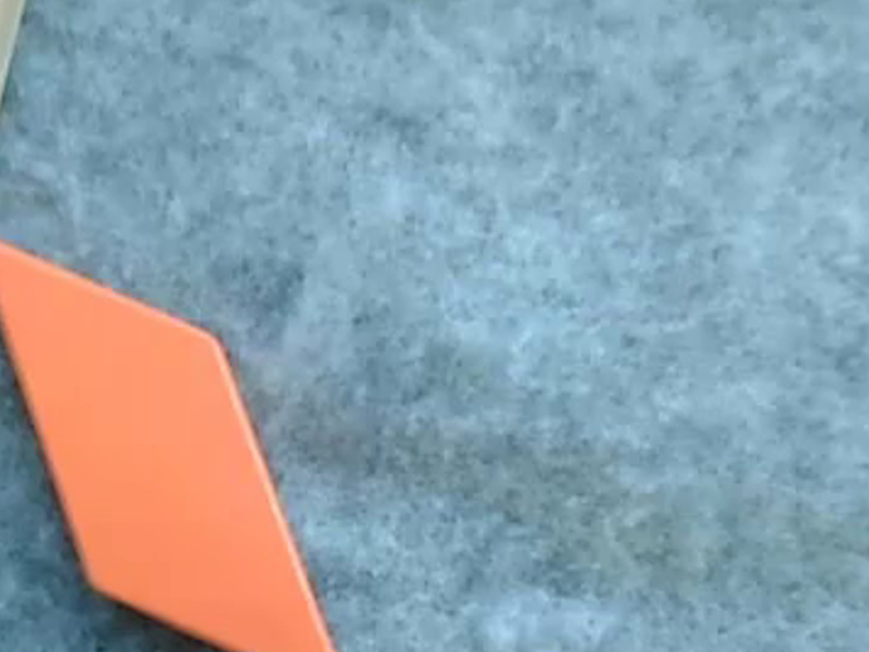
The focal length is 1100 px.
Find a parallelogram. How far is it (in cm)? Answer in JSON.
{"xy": [157, 455], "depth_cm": 13.5}
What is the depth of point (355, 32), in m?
0.16
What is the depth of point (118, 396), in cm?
13.6
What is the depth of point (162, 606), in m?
0.13
